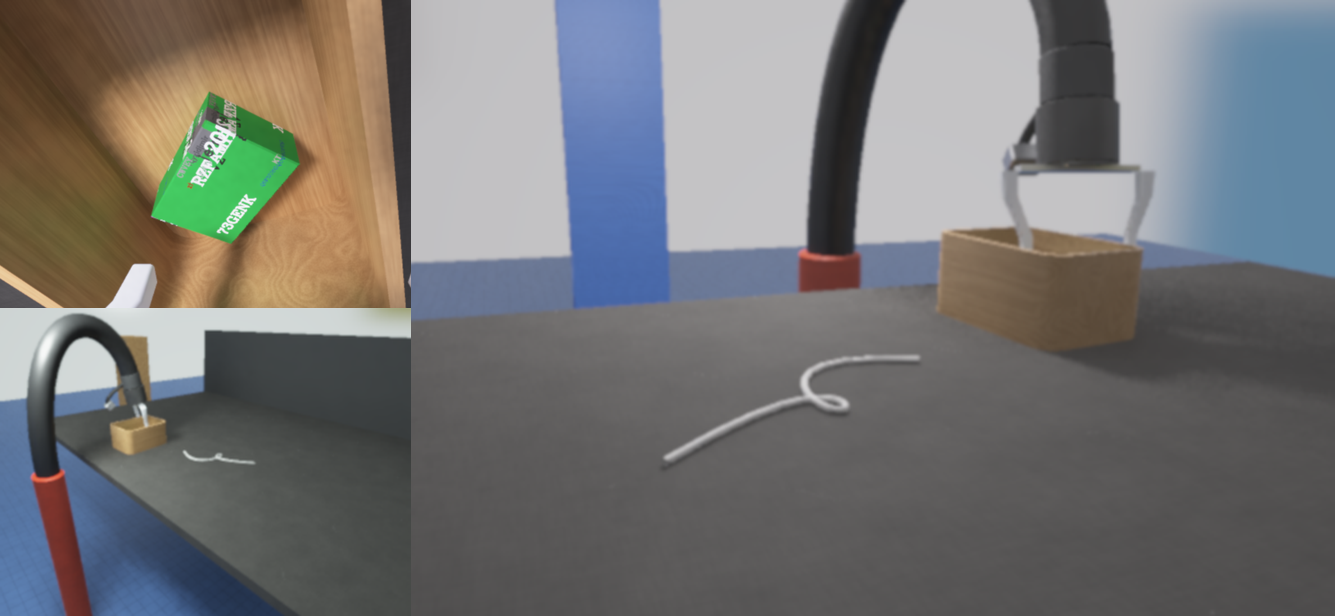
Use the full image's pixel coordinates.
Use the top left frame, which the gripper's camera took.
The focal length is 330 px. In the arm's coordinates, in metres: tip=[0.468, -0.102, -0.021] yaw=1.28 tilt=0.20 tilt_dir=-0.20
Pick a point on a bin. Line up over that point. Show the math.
Bin: pixel (100, 137)
Where the gripper would land: (273, 191)
Offset right in the image ≈ -0.090 m
Offset up in the image ≈ 0.016 m
Image right, in the arm's axes = (cos(yaw), sin(yaw)) = (cos(1.28), sin(1.28)) = (0.287, 0.958)
Image up, in the arm's axes = (-sin(yaw), cos(yaw)) = (-0.958, 0.287)
Move = offset right * image right + offset up * image up = -0.090 * (0.287, 0.958) + 0.016 * (-0.958, 0.287) = (-0.041, -0.082) m
New position = tip + move = (0.468, -0.102) + (-0.041, -0.082) = (0.427, -0.184) m
Distance to move = sqrt((-0.041)^2 + (-0.082)^2) = 0.092 m
Already lined up (within 0.02 m)? 0.092 >= 0.02, so no
